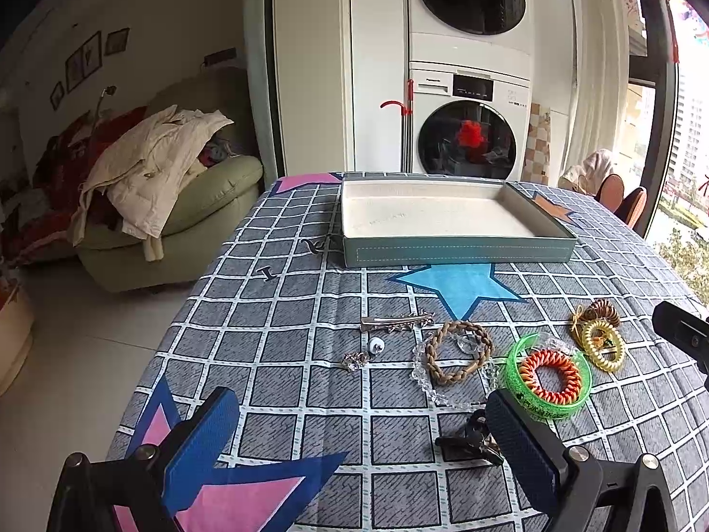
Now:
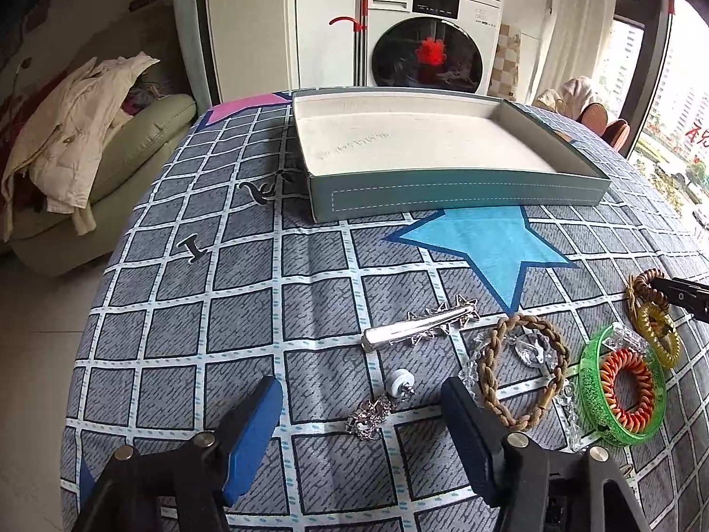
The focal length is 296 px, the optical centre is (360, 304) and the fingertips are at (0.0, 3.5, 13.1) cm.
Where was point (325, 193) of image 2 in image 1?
[353, 249]
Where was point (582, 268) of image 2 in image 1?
[531, 303]
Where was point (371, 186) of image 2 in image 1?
[383, 246]
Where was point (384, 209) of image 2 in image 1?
[390, 262]
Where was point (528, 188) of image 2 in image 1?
[500, 250]
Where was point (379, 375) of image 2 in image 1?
[367, 344]
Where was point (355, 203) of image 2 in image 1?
[372, 257]
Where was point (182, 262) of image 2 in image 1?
[259, 280]
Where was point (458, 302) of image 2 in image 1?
[422, 314]
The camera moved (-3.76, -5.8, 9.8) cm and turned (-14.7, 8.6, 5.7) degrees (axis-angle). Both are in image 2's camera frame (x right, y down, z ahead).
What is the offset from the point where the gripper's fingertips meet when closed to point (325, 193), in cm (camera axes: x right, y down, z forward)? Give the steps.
Match in image 1: (353, 249)
Lens distortion: small
Without the rotation = (353, 249) rotated by (14.7, -8.6, -5.7) degrees = (295, 166)
Disparity in x = 295 - 325 = -30 px
Pixels from centre = 295 - 360 = -65 px
Depth = (focal length * move right - pixels from centre * move ahead) / disparity = (296 * (-3.76) - (-65) * 9.8) / (-30) = (-1112.96 - (-637)) / (-30) = -475.96 / (-30) = 15.9 cm
Right of the camera ≈ -2.0 cm
Down from the camera ≈ -6.3 cm
Offset = (right, down, depth) - fingertips = (-2.0, -6.3, 15.9) - (0.0, 3.5, 13.1) = (-2.0, -9.8, 2.8) cm
Between the fingers? no
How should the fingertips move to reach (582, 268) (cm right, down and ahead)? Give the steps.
Match in image 1: (531, 303)
Lens distortion: too large to triangulate
Estimated depth ≈ 17.1 cm
Right of the camera ≈ 16.3 cm
Down from the camera ≈ -2.6 cm
Offset = (right, down, depth) - fingertips = (16.3, -2.6, 17.1) - (0.0, 3.5, 13.1) = (16.3, -6.1, 4.0) cm
Between the fingers? no
